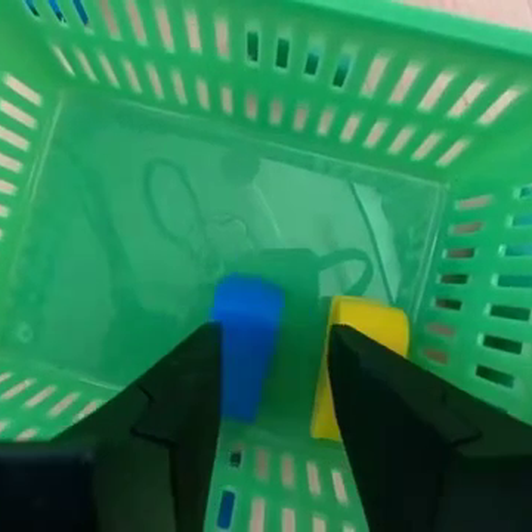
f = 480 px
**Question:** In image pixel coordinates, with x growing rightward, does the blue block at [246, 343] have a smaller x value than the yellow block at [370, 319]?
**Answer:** Yes.

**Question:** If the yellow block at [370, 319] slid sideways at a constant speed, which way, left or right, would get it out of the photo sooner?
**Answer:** Right.

